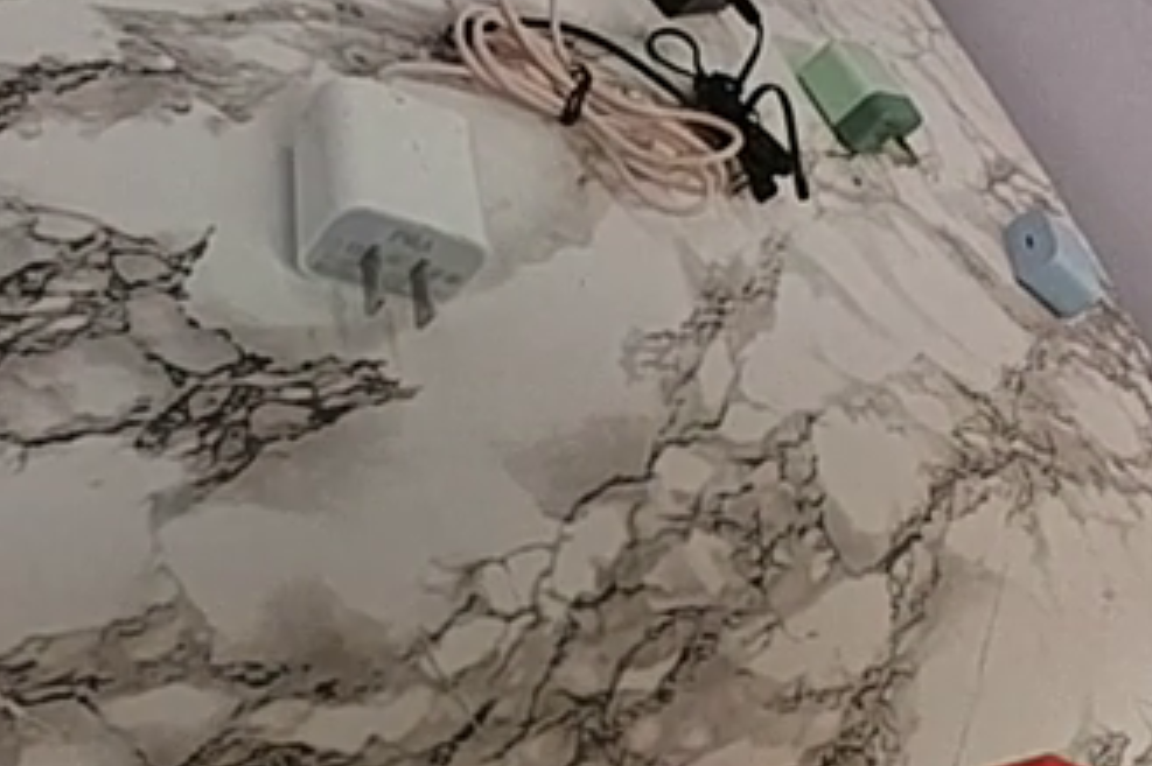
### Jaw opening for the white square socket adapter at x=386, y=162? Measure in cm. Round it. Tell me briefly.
Edge to edge, the white square socket adapter at x=386, y=162 spans 4 centimeters.

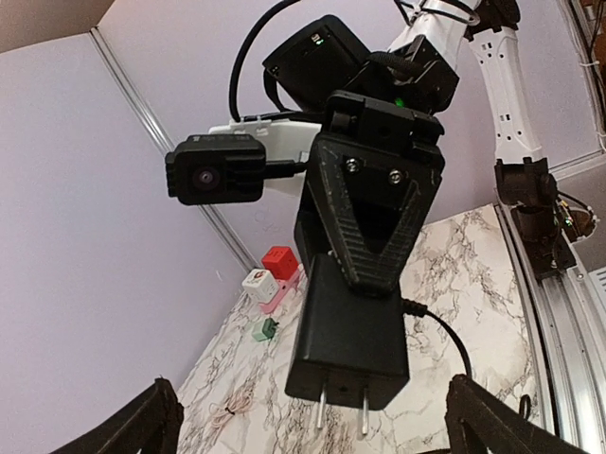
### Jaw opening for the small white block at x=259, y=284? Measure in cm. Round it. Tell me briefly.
Edge to edge, the small white block at x=259, y=284 spans 7 centimeters.

